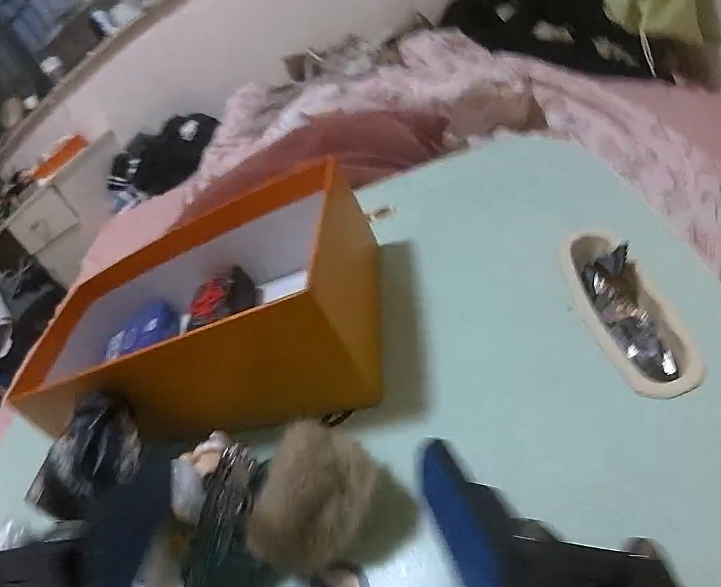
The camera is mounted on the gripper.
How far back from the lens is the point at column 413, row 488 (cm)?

It's roughly 14.8 cm from the lens.

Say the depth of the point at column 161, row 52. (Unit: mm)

It's 1177 mm away.

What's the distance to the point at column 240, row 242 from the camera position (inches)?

10.5 in.

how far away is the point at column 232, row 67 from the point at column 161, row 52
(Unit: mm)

Around 274 mm, point to point.

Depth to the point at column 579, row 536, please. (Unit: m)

Maybe 0.109 m.

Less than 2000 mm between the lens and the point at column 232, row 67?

Yes

